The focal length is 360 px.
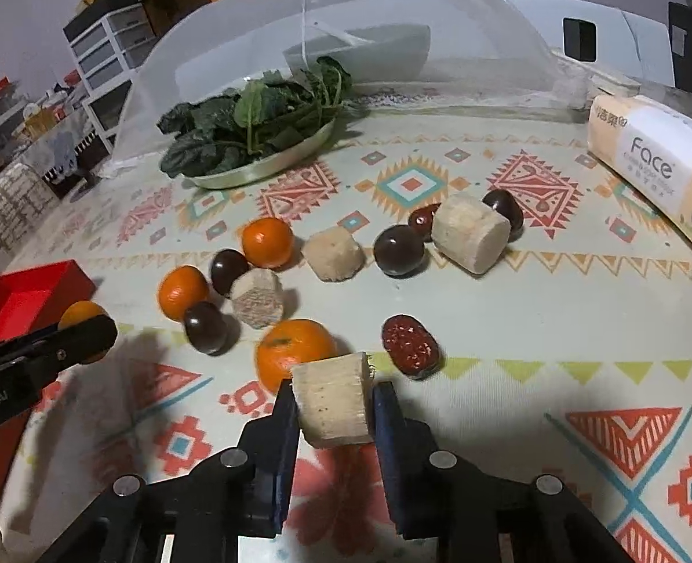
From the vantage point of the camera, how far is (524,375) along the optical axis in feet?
0.45

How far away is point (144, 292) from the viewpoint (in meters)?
0.24

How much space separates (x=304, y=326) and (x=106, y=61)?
64.49 inches

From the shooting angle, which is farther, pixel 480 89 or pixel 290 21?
pixel 290 21

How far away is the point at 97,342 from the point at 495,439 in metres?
0.19

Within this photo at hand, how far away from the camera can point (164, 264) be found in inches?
9.99

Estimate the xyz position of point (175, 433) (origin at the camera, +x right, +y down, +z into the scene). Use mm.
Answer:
(-85, 76, 153)

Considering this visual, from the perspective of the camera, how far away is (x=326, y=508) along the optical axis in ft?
0.39

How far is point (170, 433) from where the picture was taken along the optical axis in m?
0.15

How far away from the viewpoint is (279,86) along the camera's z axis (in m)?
0.30

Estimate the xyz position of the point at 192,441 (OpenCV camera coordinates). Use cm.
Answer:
(-7.4, 7.7, 14.8)

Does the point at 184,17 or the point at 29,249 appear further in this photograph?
the point at 184,17

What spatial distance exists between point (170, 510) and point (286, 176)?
27.9 cm

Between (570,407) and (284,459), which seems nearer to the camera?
(284,459)

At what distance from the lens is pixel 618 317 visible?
14.2cm

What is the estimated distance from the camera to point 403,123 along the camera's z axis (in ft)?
1.08

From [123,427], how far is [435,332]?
17.7 cm

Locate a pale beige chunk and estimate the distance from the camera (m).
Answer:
(335, 405), 0.104 m
